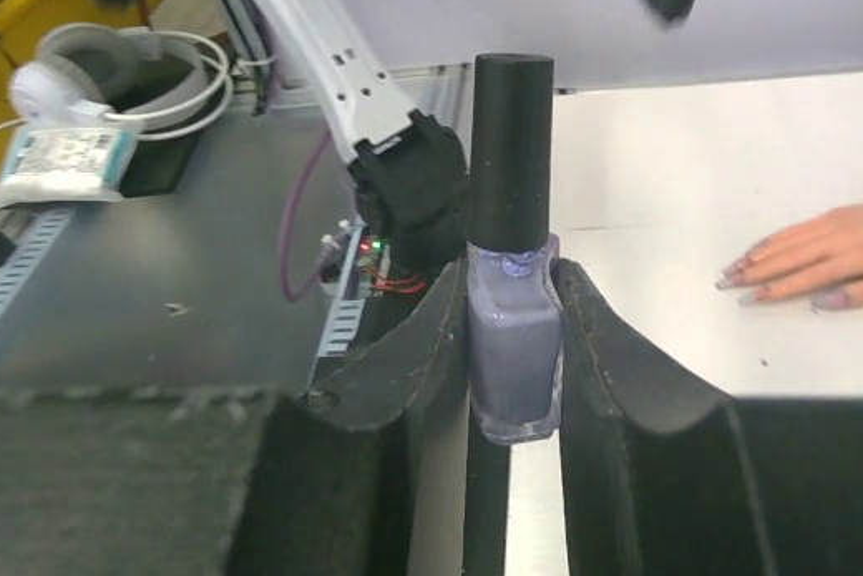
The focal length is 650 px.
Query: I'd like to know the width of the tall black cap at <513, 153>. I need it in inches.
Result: The tall black cap at <513, 153>: about 0.5 in.
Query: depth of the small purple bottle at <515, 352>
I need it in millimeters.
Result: Somewhere near 114 mm.
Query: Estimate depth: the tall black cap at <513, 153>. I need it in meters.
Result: I'd estimate 0.111 m.
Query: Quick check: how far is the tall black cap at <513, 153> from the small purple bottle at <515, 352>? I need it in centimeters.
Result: Estimated: 3.5 cm.
